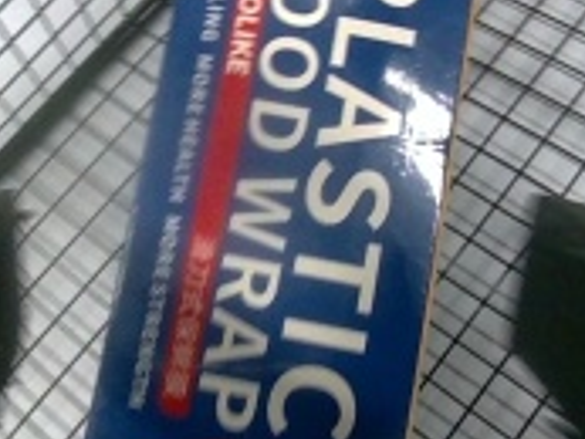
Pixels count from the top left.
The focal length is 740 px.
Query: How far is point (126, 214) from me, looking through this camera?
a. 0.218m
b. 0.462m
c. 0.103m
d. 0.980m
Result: a. 0.218m
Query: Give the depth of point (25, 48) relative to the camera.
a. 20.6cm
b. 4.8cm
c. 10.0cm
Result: a. 20.6cm
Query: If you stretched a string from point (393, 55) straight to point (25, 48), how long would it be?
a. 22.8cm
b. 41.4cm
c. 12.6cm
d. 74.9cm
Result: c. 12.6cm
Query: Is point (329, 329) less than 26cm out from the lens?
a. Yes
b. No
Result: a. Yes
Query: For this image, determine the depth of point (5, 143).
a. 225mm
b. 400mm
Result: a. 225mm
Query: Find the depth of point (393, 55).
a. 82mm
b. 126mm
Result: b. 126mm
